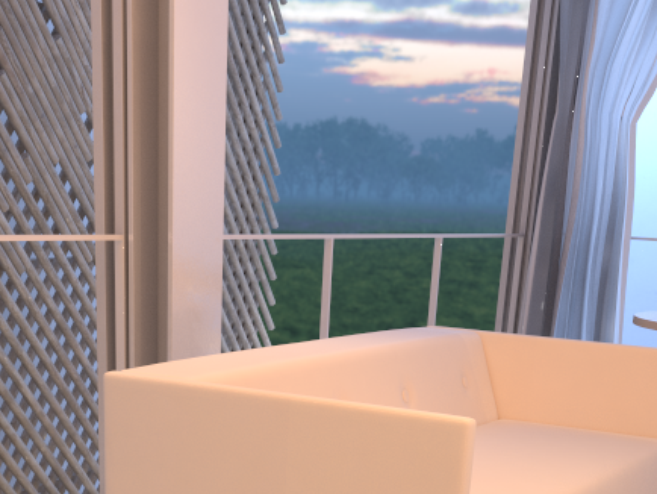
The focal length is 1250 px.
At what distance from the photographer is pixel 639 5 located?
377 cm

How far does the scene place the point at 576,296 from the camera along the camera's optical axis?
12.4ft

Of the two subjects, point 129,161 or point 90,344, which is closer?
point 129,161

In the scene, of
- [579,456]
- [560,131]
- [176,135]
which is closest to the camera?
[579,456]

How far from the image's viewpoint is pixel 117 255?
222 cm

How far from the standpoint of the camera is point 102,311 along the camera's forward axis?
2.24 metres

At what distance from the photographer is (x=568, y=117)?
12.4 ft

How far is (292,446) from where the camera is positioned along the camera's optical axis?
1.48m

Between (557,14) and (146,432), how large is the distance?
251 cm

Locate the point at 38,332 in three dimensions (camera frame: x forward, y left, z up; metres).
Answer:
(4.65, 1.03, -0.28)

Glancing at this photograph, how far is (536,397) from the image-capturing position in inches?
92.3

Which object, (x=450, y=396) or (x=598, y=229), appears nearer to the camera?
(x=450, y=396)

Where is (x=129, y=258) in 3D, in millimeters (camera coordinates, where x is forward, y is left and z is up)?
(2216, 329, -19)

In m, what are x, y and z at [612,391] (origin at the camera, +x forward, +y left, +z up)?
(2.28, -0.50, -0.24)

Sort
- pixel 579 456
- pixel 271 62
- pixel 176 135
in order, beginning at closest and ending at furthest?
1. pixel 579 456
2. pixel 176 135
3. pixel 271 62

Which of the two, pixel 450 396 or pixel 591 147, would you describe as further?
pixel 591 147

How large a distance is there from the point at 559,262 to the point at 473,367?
1.57 meters

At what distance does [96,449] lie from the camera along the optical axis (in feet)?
16.3

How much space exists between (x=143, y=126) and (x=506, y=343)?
0.72m

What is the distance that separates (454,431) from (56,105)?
348 cm

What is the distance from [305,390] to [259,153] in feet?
14.4

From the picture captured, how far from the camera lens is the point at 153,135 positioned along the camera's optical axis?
2257mm

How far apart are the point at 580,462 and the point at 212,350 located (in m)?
0.70
